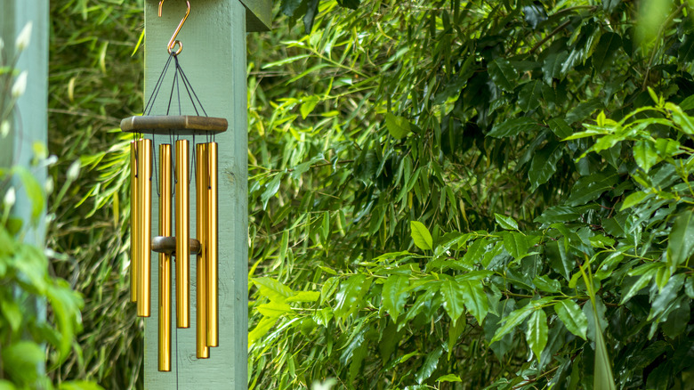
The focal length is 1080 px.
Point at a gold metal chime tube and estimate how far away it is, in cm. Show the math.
Location: (165, 259)
Opposite edges: (165, 143), (165, 369)
Size in pixels = 369 - 143 = 226 px
Actual size ≈ 29.2 cm
Depth = focal length × actual size / size in pixels = 1080 × 29.2 / 226 = 139.5 cm
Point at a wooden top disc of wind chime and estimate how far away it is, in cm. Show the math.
Location: (173, 125)
Opposite edges: (120, 125), (228, 125)
Size in pixels = 228 - 120 = 108 px
Actual size ≈ 13.4 cm
Depth = focal length × actual size / size in pixels = 1080 × 13.4 / 108 = 134.0 cm
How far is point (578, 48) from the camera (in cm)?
157.4
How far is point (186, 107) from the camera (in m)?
1.514
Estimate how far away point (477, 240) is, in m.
1.415
